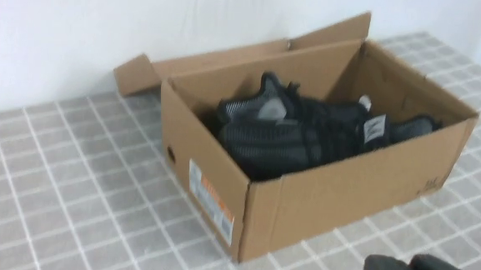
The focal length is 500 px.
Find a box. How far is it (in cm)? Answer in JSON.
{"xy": [261, 217], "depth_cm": 52.5}
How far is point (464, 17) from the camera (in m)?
1.084
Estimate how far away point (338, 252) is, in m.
0.590
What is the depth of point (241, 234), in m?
0.537
